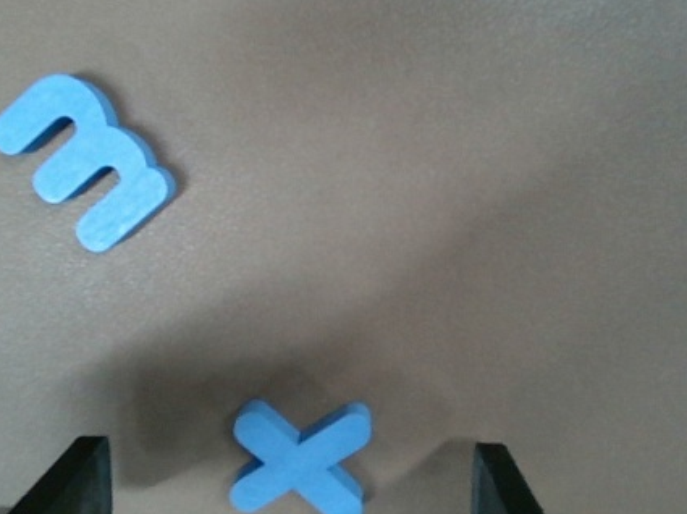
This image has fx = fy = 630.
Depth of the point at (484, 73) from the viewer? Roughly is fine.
14 cm
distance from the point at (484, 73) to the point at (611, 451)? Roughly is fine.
10 cm
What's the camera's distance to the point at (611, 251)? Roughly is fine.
14 cm
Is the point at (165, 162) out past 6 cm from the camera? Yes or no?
yes
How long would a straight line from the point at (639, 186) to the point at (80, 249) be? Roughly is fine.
13 cm
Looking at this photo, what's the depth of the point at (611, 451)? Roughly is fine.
15 cm
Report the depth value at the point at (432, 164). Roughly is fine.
14 cm
